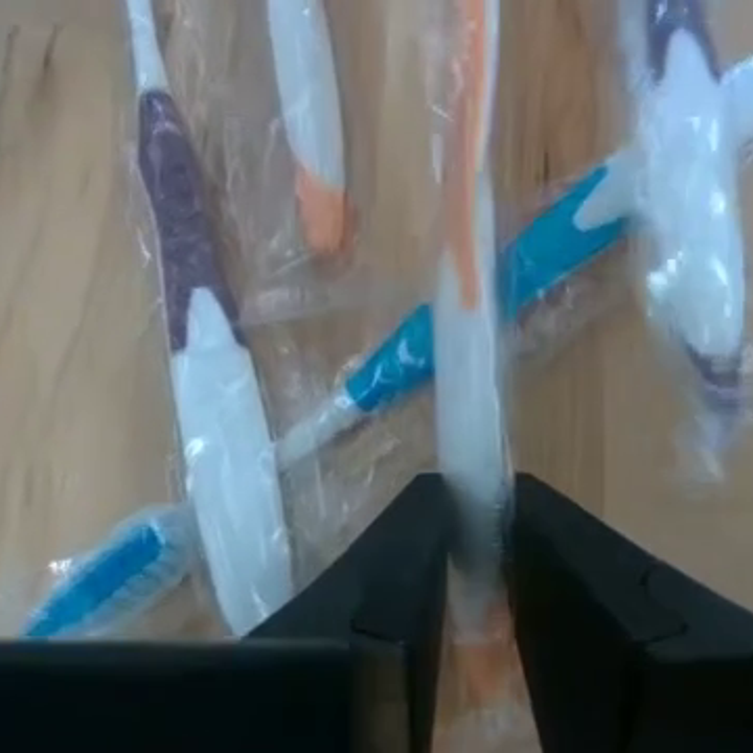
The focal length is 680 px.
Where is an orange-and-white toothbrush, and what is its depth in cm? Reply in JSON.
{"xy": [325, 160], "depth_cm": 13.3}
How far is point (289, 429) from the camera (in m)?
0.119
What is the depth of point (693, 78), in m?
0.128
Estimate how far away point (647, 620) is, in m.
0.061
